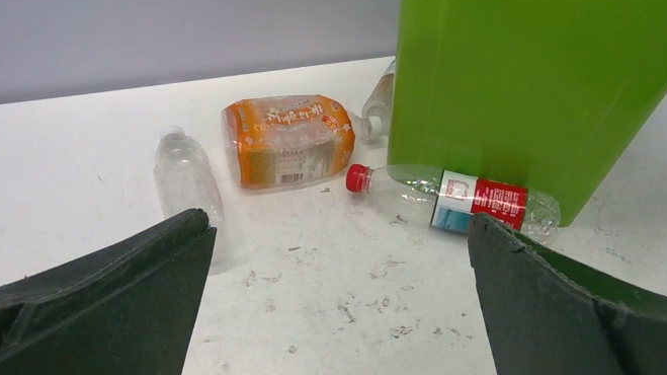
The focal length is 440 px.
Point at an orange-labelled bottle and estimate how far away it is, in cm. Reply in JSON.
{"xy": [286, 139], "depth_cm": 50.1}
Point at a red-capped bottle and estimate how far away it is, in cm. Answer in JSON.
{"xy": [452, 200], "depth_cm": 45.6}
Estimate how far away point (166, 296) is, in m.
0.114
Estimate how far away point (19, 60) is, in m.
0.587
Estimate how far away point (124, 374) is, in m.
0.095
